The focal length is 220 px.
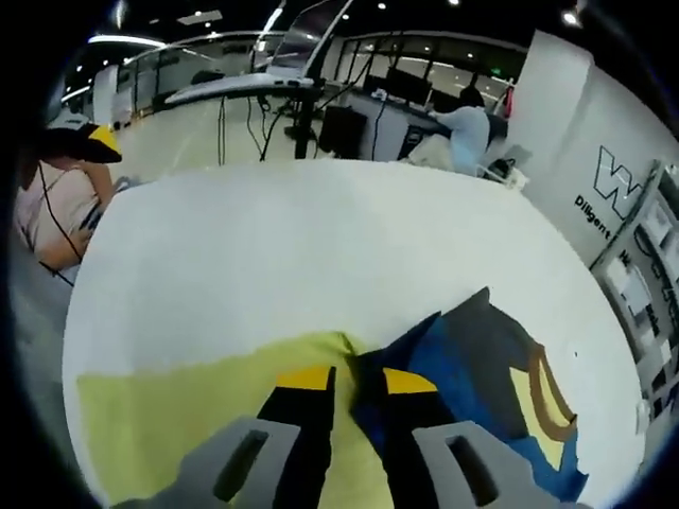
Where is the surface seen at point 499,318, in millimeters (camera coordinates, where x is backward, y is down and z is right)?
(-195, 56, 154)

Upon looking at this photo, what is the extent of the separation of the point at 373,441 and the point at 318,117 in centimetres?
415.9

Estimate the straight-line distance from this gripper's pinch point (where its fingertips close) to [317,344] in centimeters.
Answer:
3.8

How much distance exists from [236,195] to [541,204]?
95.35 inches

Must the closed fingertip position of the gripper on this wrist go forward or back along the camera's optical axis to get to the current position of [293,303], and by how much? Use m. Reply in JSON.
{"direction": "forward", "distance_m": 0.035}

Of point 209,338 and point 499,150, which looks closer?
point 209,338

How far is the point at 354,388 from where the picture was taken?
129 millimetres

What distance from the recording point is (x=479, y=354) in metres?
0.159

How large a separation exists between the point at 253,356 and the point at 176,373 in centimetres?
5.8

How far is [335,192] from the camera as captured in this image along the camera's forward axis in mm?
284

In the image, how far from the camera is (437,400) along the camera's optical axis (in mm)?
74

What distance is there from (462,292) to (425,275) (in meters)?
0.045

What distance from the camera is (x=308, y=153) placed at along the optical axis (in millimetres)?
2215

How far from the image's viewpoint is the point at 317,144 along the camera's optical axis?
2.428 metres

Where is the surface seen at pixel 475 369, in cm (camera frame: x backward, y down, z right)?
(-14.9, 8.5, 10.1)

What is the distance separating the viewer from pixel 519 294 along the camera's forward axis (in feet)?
0.792

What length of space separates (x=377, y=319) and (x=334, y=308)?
0.112ft

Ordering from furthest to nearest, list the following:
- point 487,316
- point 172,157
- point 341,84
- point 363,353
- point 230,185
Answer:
point 341,84
point 172,157
point 230,185
point 487,316
point 363,353

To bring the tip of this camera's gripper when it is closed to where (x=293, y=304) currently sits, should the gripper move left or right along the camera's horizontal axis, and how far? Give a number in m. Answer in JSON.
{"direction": "left", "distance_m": 0.055}

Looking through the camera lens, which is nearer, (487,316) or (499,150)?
(487,316)

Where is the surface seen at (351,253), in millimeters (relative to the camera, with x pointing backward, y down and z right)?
(-213, -11, 0)

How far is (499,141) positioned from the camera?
1.675 meters

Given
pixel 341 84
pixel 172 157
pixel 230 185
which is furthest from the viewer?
pixel 341 84

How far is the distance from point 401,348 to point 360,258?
98 mm

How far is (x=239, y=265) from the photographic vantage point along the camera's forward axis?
6.77 inches

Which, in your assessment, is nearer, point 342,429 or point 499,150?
point 342,429

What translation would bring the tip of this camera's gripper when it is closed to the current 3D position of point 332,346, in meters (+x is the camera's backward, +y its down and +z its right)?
(-0.018, 0.000, -0.024)
